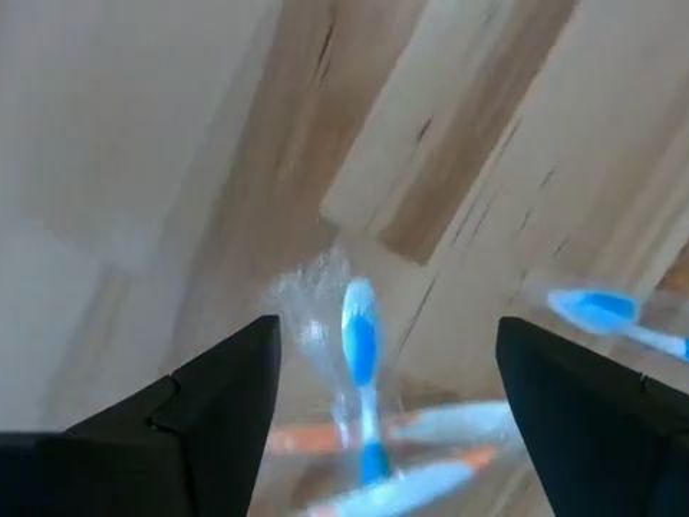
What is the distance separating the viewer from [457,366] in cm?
17.9

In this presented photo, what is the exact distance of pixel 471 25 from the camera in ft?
0.489

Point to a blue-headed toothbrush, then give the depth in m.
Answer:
(361, 376), 0.175 m

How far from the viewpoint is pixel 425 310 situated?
17.2 cm

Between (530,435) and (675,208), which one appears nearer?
(530,435)

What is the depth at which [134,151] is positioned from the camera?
5.80 inches

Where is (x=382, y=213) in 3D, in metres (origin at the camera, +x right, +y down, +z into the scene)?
(0.013, -0.016, 0.161)

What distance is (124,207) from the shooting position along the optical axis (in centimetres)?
15.1

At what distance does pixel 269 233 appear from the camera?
0.519 feet

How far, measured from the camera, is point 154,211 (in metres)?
0.152

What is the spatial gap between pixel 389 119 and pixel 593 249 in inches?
3.58

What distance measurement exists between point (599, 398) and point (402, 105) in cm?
11.2

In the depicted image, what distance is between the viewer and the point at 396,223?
162 mm

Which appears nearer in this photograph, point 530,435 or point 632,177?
point 530,435

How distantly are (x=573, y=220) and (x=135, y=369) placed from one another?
16.7 centimetres

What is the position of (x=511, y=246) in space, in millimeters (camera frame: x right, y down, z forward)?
(61, -4, 169)
